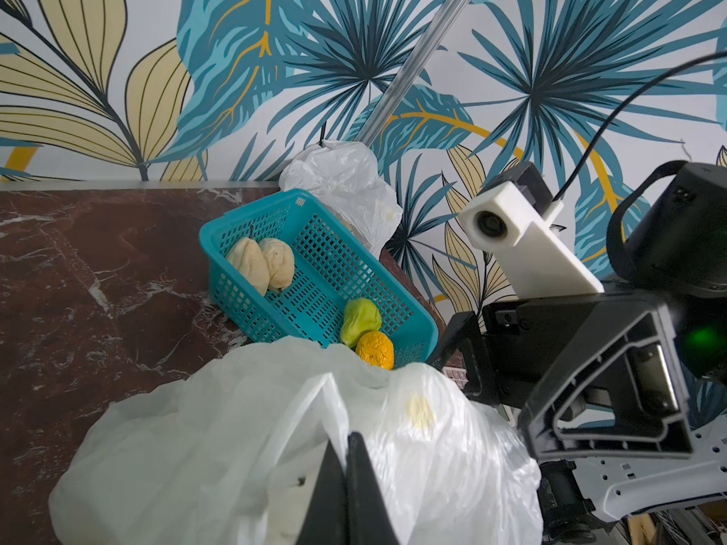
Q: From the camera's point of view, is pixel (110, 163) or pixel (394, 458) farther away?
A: pixel (110, 163)
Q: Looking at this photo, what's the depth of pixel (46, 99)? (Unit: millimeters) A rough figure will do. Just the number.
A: 331
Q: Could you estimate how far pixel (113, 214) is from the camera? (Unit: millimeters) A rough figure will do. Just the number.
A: 404
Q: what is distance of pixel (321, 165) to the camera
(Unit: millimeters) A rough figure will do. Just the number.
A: 708
